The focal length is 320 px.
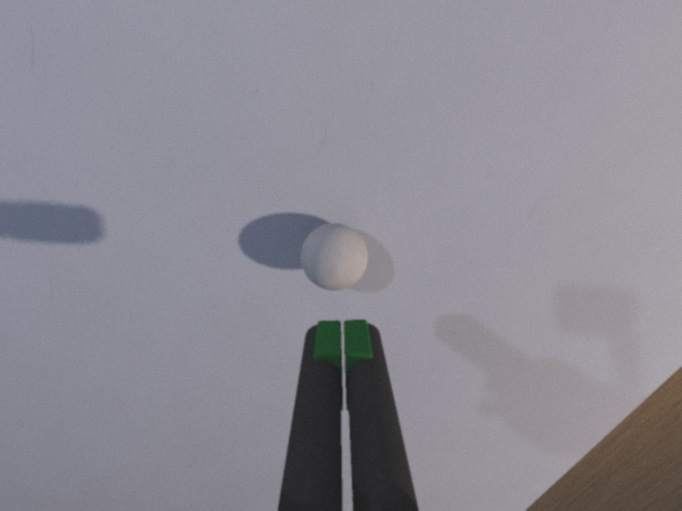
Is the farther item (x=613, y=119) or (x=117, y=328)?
(x=117, y=328)

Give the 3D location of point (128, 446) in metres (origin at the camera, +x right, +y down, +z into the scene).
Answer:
(-0.206, 0.185, 0.307)

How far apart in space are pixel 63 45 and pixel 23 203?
0.325ft

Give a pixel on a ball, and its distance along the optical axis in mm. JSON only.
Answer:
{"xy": [334, 257], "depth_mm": 181}

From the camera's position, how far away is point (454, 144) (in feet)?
0.645

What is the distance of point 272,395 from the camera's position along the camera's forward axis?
11.35 inches

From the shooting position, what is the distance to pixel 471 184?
0.687 feet

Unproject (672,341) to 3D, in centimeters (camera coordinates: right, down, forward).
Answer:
(30.4, 7.9, 29.1)

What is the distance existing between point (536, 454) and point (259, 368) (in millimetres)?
331

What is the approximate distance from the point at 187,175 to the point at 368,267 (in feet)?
0.440

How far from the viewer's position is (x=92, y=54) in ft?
0.537

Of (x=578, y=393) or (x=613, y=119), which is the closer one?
(x=613, y=119)

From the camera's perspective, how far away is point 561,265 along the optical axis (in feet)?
0.800

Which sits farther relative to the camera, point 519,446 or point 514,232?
point 519,446

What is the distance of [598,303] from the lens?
10.39 inches

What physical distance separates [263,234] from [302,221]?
0.028 metres

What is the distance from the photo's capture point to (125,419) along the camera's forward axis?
29.0cm

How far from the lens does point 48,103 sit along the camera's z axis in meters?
0.172
